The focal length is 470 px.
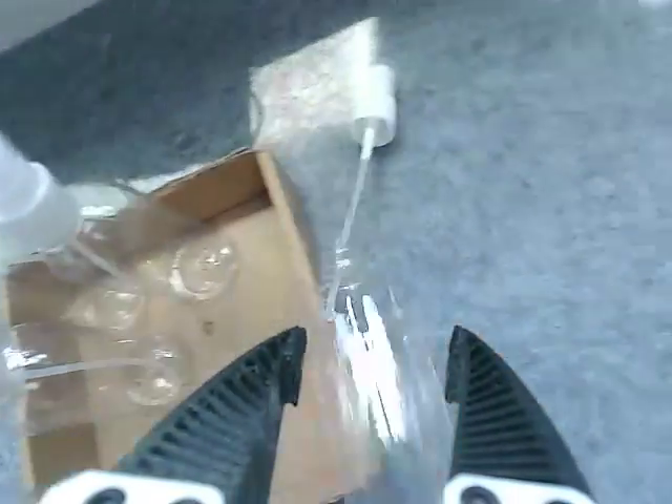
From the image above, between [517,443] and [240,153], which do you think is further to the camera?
[240,153]

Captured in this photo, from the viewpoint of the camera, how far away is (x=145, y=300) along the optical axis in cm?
26.4

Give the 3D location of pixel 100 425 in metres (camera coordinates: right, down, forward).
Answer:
(-0.132, 0.092, 0.253)

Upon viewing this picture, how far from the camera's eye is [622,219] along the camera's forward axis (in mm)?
214

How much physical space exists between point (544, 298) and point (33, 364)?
20.8cm

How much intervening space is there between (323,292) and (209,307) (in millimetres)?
64

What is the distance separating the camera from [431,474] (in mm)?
214

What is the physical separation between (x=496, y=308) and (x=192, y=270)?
160 millimetres

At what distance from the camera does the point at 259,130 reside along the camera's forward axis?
26.9cm

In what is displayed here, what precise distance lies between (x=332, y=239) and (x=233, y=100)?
10.6cm

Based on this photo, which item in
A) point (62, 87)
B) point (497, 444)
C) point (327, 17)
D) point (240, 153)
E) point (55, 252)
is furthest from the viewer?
point (62, 87)

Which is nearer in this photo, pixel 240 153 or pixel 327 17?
pixel 240 153

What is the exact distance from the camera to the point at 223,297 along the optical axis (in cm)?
25.3

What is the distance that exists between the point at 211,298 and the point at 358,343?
8.4cm

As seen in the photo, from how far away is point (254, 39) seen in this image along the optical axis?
0.922 ft

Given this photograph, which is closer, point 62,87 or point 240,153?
point 240,153

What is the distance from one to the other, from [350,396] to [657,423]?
0.13 meters

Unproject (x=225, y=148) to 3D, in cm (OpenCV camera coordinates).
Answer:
(-7.0, -6.0, 27.2)

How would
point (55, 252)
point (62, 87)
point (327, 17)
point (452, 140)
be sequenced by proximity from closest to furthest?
point (55, 252), point (452, 140), point (327, 17), point (62, 87)

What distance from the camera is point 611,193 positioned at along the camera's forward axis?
0.713 feet

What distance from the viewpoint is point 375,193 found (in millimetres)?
244

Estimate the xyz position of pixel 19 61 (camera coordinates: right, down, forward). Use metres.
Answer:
(-0.227, -0.132, 0.325)

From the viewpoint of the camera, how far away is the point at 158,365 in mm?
254
